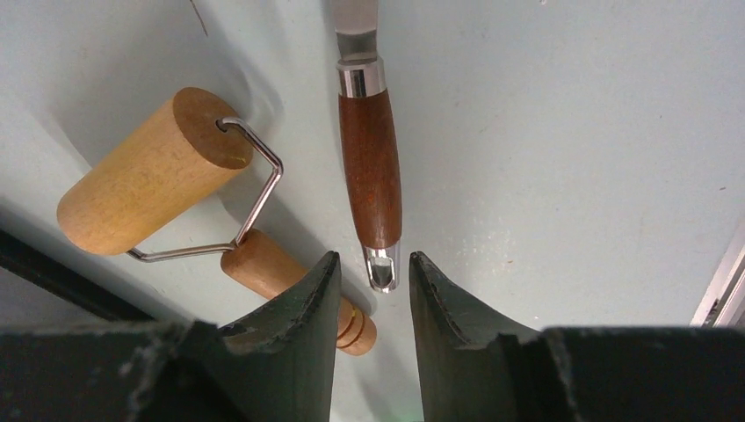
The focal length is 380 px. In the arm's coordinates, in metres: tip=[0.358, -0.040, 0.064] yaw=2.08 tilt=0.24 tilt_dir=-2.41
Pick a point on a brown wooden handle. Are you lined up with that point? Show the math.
Brown wooden handle: pixel (365, 116)
Where the gripper would land: (377, 209)
Offset right in the image ≈ -0.004 m
Offset up in the image ≈ 0.044 m
Image right, in the arm's axes = (cos(yaw), sin(yaw)) = (cos(2.08), sin(2.08)) = (-0.487, 0.873)
Image up, in the arm's axes = (-sin(yaw), cos(yaw)) = (-0.873, -0.487)
Move = offset right × image right + offset up × image up = -0.004 × (-0.487, 0.873) + 0.044 × (-0.873, -0.487) = (-0.036, -0.025) m
Goal = tip + move = (0.358, -0.040) + (-0.036, -0.025) = (0.322, -0.065) m
Length of the move = √((-0.036)² + (-0.025)²) = 0.044 m
Lined up (within 0.02 m)? 0.044 ≥ 0.02, so no
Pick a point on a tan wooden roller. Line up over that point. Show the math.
Tan wooden roller: pixel (179, 157)
Where the gripper would land: (377, 209)
Offset right in the image ≈ -0.076 m
Offset up in the image ≈ 0.033 m
Image right, in the arm's axes = (cos(yaw), sin(yaw)) = (cos(2.08), sin(2.08)) = (-0.487, 0.873)
Image up, in the arm's axes = (-sin(yaw), cos(yaw)) = (-0.873, -0.487)
Move = offset right × image right + offset up × image up = -0.076 × (-0.487, 0.873) + 0.033 × (-0.873, -0.487) = (0.008, -0.082) m
Goal = tip + move = (0.358, -0.040) + (0.008, -0.082) = (0.366, -0.122) m
Length of the move = √(0.008² + (-0.082)²) = 0.082 m
Lined up before the move (within 0.02 m)? 0.082 ≥ 0.02, so no
